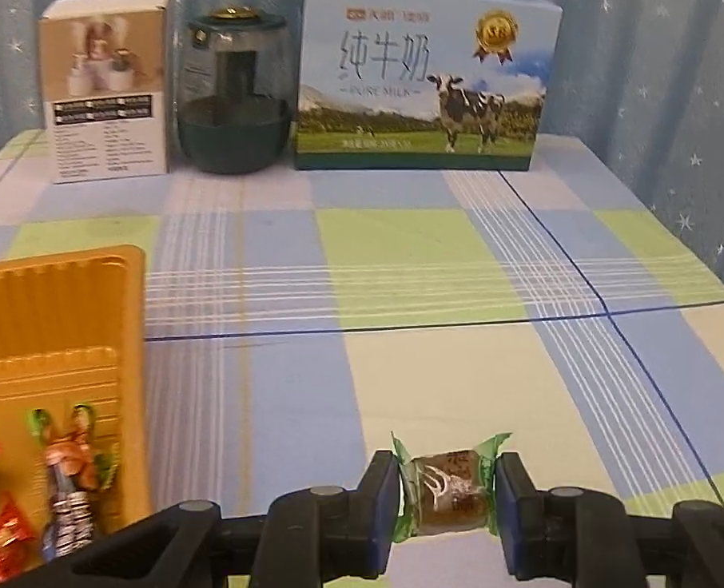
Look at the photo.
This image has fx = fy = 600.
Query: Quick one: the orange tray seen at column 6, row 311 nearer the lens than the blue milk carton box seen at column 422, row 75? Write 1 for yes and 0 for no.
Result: 1
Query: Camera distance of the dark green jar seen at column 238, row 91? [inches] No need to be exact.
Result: The dark green jar seen at column 238, row 91 sits about 22 in away.
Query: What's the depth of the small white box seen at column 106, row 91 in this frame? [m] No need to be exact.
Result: That's 0.55 m.
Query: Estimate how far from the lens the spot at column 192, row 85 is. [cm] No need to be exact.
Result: I'd say 56 cm.
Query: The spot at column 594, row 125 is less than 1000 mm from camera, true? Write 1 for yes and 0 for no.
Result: 1
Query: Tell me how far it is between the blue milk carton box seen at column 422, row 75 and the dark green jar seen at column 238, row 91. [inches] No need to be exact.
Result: Estimated: 7 in.
